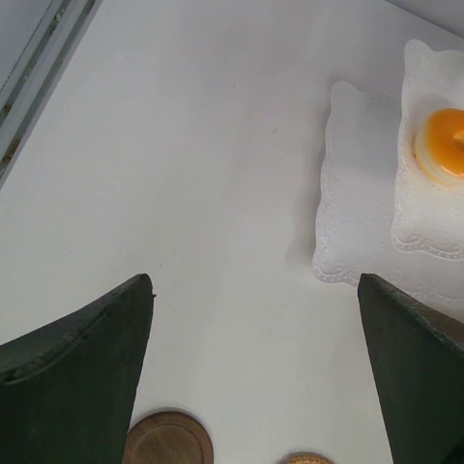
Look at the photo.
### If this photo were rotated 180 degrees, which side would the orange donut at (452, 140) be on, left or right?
left

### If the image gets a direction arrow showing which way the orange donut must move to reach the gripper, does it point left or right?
left

